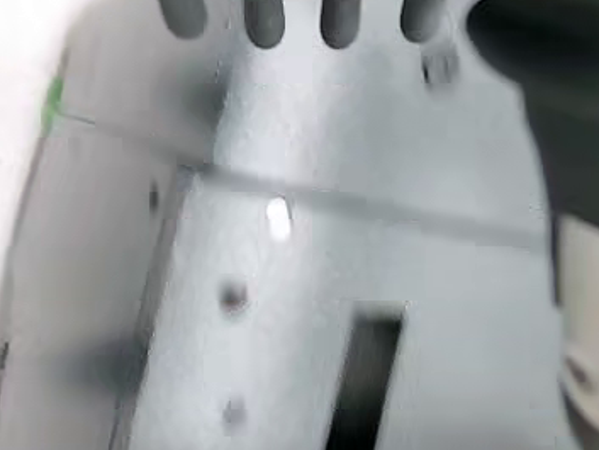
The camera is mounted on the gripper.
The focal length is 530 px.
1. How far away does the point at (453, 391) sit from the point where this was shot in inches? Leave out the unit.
10.6
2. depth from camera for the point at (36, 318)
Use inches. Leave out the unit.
14.6
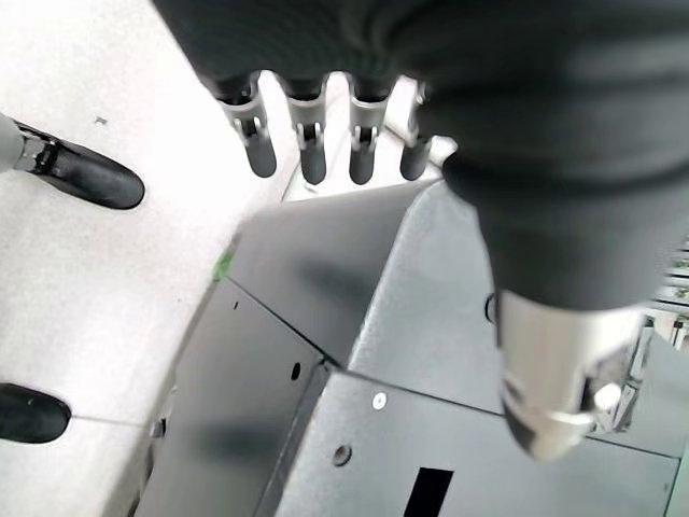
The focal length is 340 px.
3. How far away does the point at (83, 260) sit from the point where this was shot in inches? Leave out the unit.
18.5
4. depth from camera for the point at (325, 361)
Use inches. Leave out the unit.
7.0
